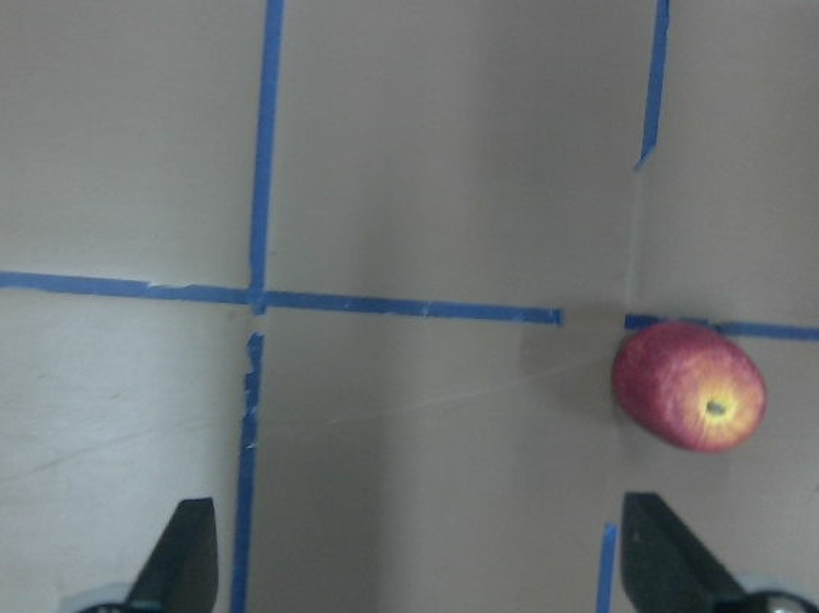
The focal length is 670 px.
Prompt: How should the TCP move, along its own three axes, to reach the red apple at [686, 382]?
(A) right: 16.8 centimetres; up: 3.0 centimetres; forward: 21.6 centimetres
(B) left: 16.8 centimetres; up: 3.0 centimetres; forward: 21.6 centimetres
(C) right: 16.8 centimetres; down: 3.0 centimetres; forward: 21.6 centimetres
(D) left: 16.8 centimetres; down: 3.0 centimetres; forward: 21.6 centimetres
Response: C

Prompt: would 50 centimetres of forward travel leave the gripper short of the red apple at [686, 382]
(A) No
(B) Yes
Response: A

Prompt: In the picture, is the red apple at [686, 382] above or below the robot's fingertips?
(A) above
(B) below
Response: A

